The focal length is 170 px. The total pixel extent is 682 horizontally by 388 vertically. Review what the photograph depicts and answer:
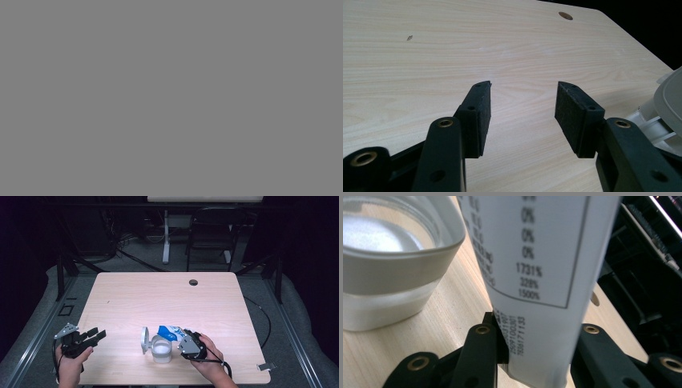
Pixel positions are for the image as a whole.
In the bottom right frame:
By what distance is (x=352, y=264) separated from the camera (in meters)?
0.072

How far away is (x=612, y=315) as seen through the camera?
44.9 centimetres

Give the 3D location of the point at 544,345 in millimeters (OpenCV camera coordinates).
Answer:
(12, 19, 63)

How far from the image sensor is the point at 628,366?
5.6cm

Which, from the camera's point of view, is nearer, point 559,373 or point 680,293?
point 559,373

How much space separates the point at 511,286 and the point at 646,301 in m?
1.486

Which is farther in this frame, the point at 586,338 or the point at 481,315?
the point at 481,315

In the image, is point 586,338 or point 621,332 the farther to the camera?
point 621,332

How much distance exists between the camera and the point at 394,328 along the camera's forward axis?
151 millimetres

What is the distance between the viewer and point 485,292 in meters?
0.230

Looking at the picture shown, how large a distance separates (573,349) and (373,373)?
0.149 metres

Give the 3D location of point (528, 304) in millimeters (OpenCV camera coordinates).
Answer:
(5, 4, 52)

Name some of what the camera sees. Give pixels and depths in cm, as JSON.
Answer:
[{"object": "pouch", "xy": [535, 256], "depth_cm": 4.2}, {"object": "tub", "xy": [391, 264], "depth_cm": 8.0}]

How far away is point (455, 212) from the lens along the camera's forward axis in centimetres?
11.2

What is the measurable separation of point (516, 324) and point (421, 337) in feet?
0.445

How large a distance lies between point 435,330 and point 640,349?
0.516 meters

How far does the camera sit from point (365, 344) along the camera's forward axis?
13.5 cm

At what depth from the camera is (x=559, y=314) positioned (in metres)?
0.052
